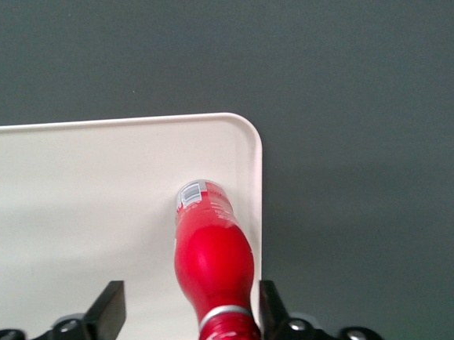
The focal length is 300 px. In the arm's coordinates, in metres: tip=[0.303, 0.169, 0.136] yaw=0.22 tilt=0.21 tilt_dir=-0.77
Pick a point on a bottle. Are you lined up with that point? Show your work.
Bottle: at (212, 262)
Going straight down, the gripper lands at: (187, 284)
Offset right in the image ~ 0.014 m
Offset up in the image ~ 0.011 m
Image right, in the arm's axes = (cos(yaw), sin(yaw)) = (cos(0.22), sin(0.22)) = (0.976, 0.218)
Image up, in the arm's axes = (-sin(yaw), cos(yaw)) = (-0.218, 0.976)
Move = offset right * image right + offset up * image up = 0.014 * (0.976, 0.218) + 0.011 * (-0.218, 0.976) = (0.011, 0.014) m
Target = tip + move = (0.303, 0.169) + (0.011, 0.014) = (0.314, 0.183) m
Length of the move = sqrt(0.011**2 + 0.014**2) = 0.018 m
Lined up (within 0.02 m)? 0.018 < 0.02, so yes
